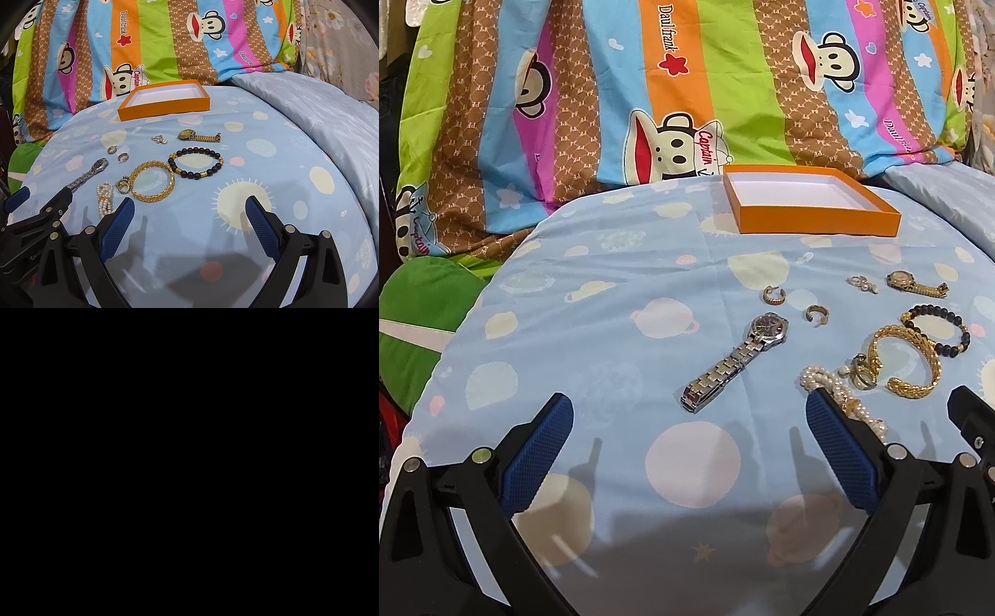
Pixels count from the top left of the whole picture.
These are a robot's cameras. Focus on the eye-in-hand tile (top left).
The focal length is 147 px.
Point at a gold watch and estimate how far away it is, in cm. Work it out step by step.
Pixel: (198, 136)
Endpoints: (178, 134), (220, 137)
Apparent size = sqrt((220 - 178)^2 + (137 - 134)^2) = 42 px
True size ≈ 6.8 cm
Depth = focal length * true size / apparent size = 147 * 6.8 / 42 = 23.8 cm
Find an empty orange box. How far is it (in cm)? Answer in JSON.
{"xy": [163, 109], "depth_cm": 30.3}
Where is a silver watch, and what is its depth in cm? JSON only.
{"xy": [88, 174], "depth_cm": 18.6}
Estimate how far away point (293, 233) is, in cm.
6.0
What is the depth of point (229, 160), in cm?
19.4
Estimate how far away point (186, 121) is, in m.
0.274
